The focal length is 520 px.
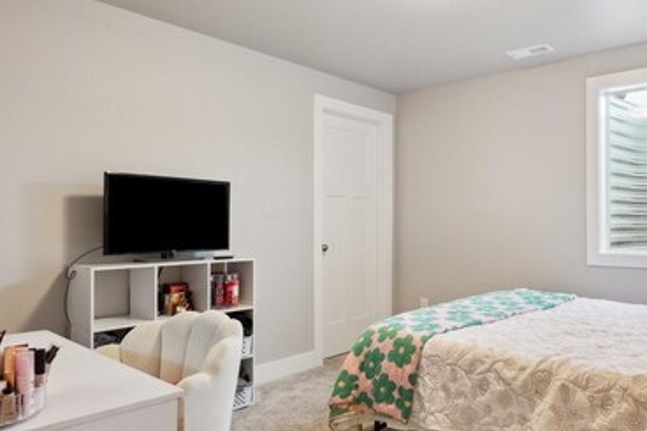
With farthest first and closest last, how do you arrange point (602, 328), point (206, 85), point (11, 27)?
point (206, 85) > point (11, 27) > point (602, 328)

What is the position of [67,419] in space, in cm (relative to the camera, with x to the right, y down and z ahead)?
(-54, 44, 125)

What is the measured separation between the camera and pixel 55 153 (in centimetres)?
313

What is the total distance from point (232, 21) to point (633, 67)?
2736 mm

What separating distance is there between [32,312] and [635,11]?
3.75m

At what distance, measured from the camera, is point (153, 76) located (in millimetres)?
3503

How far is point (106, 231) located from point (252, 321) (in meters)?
1.04

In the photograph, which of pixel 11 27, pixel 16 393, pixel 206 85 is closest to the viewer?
pixel 16 393

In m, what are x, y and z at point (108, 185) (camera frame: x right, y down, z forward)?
(-1.13, -0.16, 3.09)

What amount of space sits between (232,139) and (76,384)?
8.37 feet

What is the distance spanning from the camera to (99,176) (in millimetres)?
3277

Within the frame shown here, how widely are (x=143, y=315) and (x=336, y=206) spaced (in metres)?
1.92

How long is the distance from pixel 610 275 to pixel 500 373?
1.96 meters

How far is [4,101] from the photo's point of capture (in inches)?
118

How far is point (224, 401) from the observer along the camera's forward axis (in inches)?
64.9

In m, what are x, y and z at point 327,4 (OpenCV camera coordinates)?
(0.04, -1.21, 3.06)

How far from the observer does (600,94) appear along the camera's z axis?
3560mm

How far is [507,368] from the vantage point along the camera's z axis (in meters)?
2.05

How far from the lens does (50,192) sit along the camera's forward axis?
3.12m

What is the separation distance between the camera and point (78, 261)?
10.5ft

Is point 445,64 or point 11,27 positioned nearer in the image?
point 11,27

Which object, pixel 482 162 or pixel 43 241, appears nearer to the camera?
pixel 43 241

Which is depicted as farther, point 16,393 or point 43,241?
point 43,241
